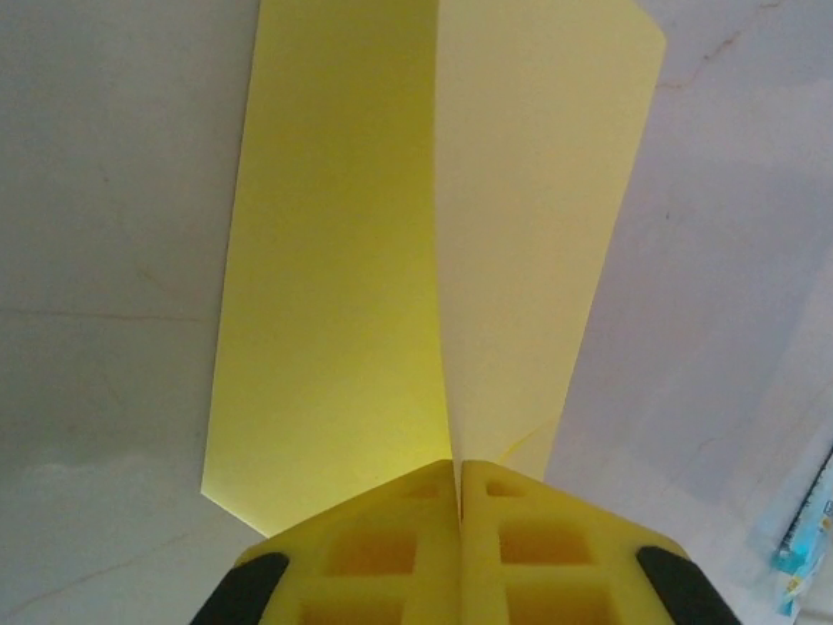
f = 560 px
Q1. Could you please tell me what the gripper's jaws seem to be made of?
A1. Moulded plastic

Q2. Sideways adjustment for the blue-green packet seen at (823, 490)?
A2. Right: 25.8cm.

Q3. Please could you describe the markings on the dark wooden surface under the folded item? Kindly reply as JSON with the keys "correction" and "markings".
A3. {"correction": "The surface is pale and does not look like dark wood.", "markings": "thin reddish-brown vein-like lines"}

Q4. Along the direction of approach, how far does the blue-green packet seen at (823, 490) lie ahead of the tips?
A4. About 22.1cm.

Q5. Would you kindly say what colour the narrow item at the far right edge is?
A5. Mostly light blue

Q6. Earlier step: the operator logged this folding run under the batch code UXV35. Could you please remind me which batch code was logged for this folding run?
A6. The batch code logged for this folding run was UXV35.

